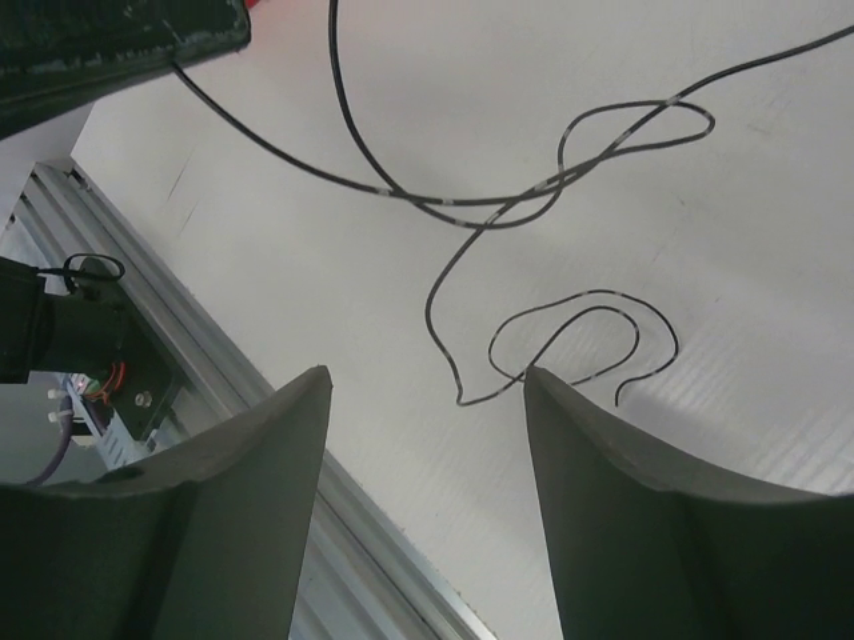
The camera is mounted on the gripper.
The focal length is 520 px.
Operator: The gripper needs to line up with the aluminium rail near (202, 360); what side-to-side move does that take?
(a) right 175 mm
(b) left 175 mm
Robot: (b) left 175 mm
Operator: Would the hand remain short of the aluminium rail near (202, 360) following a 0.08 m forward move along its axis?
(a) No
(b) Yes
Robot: (b) Yes
